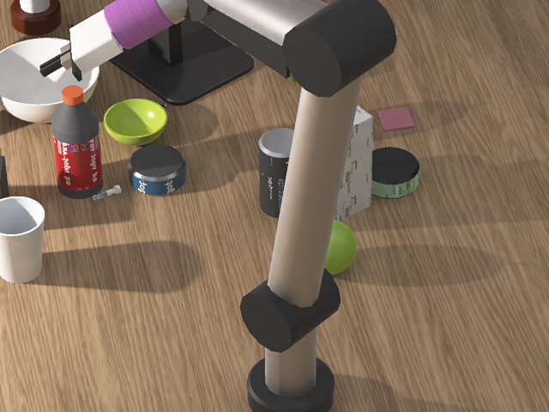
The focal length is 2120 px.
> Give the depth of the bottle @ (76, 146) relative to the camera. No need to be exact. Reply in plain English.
The depth of the bottle @ (76, 146) is 303 cm.
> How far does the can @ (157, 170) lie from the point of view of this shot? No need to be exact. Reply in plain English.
The range from the camera to the can @ (157, 170) is 309 cm.
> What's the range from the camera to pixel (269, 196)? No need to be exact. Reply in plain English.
The photo places pixel (269, 196) at a depth of 303 cm.
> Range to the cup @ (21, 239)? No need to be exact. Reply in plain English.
The distance from the camera to the cup @ (21, 239) is 289 cm.
